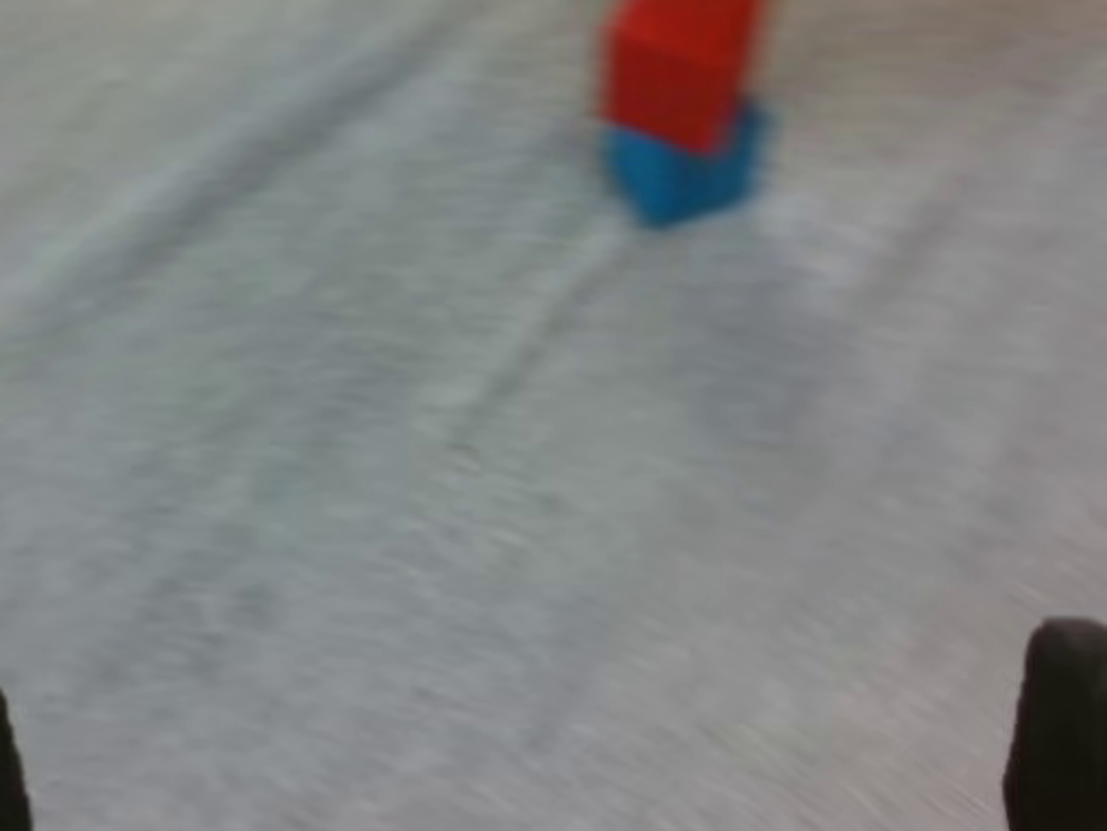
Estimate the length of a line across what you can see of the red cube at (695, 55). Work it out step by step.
Actual span ≈ 4.1 cm
Edges: (609, 29), (745, 70)
Span in the image = √((745 − 609)² + (70 − 29)²) = 142 px
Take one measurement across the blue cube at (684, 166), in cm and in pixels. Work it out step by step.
Actual span ≈ 4.6 cm
Edges: (616, 180), (760, 152)
Span in the image = √((760 − 616)² + (180 − 152)²) = 147 px
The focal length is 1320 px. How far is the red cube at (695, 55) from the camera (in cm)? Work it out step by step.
Depth = focal length × actual span / span in the image = 1320 × 4.1 / 142 = 38.1 cm
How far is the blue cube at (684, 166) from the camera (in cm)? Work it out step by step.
Depth = focal length × actual span / span in the image = 1320 × 4.6 / 147 = 41.3 cm
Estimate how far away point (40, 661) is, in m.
0.342
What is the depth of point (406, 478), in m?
0.377
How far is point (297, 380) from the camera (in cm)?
39.3
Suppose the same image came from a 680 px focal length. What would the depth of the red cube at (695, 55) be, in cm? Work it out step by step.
Depth = focal length × actual span / span in the image = 680 × 4.1 / 142 = 19.6 cm
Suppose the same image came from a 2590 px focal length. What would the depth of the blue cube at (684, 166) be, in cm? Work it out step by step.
Depth = focal length × actual span / span in the image = 2590 × 4.6 / 147 = 81.0 cm
